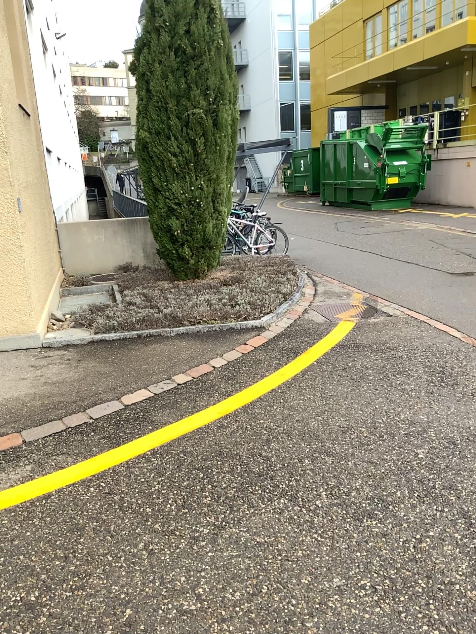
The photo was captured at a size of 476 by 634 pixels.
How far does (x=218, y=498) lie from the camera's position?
2566 mm

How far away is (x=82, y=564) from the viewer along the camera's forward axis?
213 centimetres

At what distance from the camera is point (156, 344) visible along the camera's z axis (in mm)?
4773

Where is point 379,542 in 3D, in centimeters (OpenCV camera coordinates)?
(60, 98, 222)

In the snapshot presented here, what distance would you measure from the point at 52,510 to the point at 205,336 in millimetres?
2594

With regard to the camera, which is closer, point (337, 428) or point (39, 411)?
point (337, 428)

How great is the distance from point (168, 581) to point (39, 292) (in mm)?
3426

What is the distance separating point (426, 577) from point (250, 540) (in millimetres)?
711

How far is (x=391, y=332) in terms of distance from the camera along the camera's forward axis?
4.95 m

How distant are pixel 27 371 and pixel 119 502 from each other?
2009 millimetres

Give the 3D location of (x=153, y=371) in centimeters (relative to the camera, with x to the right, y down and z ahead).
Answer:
(-66, 49, 419)

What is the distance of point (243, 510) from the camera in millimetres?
2463

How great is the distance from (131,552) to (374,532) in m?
1.04

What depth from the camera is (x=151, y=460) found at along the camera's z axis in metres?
2.93

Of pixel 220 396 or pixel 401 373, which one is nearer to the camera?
pixel 220 396

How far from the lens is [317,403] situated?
3.57m

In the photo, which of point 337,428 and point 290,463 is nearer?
point 290,463

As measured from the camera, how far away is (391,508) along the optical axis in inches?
96.0

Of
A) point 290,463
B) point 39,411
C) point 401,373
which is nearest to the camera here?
point 290,463

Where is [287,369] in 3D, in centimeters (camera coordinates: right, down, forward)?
(40, 47, 416)

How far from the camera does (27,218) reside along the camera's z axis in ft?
15.1

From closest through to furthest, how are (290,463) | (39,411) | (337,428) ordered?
(290,463) → (337,428) → (39,411)

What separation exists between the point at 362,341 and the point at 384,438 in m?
1.72
